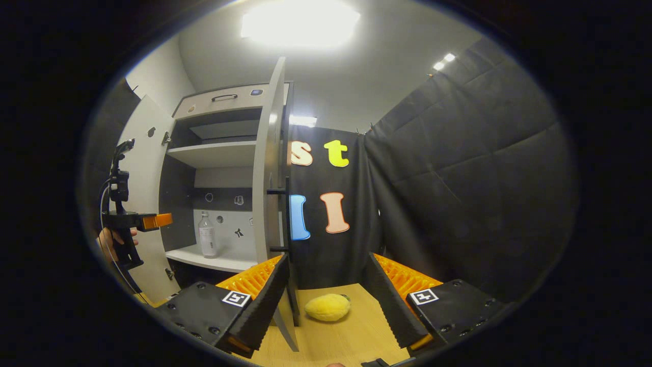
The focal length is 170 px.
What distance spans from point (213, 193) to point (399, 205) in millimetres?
999

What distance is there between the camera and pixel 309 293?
0.79 m

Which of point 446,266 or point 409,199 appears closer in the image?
point 446,266

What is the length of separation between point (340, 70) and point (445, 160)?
166.9 cm

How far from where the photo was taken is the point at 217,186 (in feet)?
2.14

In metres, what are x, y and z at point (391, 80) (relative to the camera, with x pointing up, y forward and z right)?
(1.499, 1.488, 0.798)

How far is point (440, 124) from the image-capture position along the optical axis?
0.56m

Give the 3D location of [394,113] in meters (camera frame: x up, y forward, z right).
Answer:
(0.526, 0.873, 0.428)

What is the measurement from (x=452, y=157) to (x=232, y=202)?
99.3cm

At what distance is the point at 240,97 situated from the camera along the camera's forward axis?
44.3 cm

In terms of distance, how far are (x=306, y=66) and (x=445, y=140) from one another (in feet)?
5.56

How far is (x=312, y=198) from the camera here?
3.203ft

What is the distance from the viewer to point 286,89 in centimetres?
47.6

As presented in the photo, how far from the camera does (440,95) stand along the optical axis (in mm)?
512

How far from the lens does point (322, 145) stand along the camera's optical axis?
44.80 inches

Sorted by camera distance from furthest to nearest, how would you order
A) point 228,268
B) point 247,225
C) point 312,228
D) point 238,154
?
point 312,228
point 247,225
point 238,154
point 228,268

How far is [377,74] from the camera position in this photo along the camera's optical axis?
1.43 m

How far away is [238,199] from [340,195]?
61.2 centimetres

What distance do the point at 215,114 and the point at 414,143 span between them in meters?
0.92

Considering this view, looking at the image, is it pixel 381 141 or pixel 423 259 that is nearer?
pixel 423 259

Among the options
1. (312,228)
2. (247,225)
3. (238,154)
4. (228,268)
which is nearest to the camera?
(228,268)

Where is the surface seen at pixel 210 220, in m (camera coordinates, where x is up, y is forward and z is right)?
(-0.178, 0.616, -0.554)

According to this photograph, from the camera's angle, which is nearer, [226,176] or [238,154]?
[238,154]
